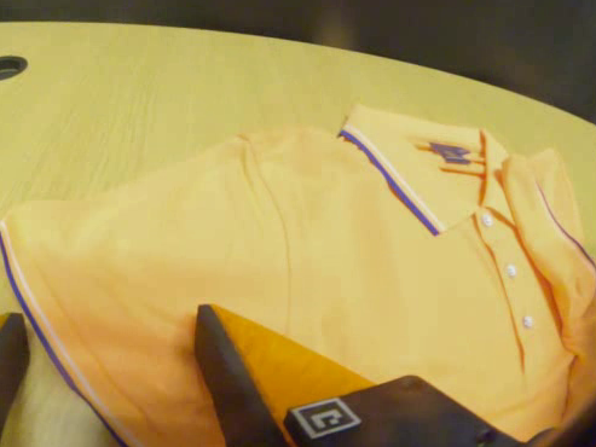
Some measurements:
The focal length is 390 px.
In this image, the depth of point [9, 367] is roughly 4 inches.
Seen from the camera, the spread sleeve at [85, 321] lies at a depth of 5 inches.
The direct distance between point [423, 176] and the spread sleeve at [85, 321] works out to 9 inches.
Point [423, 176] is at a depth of 11 inches.
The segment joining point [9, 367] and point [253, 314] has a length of 4 inches.
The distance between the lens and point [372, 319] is 7 inches.
